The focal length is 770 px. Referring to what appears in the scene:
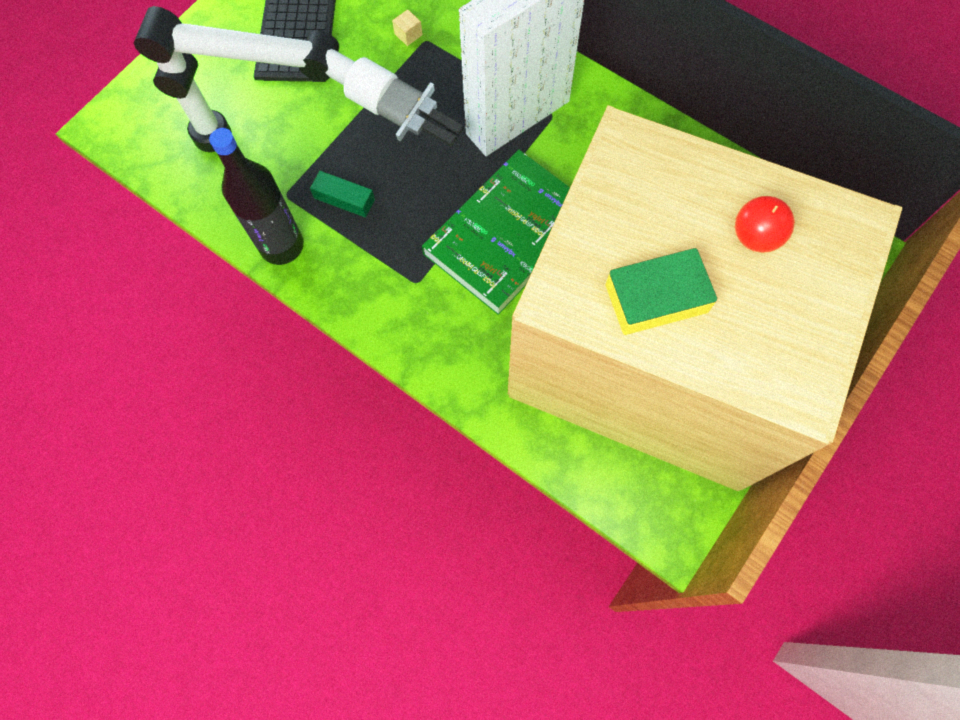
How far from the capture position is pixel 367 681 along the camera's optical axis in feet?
5.70

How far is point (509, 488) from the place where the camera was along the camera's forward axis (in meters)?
1.87

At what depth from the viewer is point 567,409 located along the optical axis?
1.13 m

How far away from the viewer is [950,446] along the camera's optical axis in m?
1.89

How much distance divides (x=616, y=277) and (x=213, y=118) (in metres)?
0.81

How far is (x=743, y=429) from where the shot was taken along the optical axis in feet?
2.97

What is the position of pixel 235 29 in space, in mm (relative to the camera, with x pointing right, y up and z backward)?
(-456, 616, -1436)

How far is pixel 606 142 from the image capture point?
3.167 ft

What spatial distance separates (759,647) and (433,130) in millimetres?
1346

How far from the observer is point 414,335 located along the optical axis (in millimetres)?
1235

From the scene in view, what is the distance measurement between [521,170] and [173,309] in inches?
45.99

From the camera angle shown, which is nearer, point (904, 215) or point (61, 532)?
point (904, 215)

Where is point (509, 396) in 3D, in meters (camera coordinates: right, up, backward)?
(0.046, -0.057, -1.196)

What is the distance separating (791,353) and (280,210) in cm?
74.5

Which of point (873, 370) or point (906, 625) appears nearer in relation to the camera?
point (873, 370)

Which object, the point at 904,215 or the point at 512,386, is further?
the point at 904,215

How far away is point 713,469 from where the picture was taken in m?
1.10
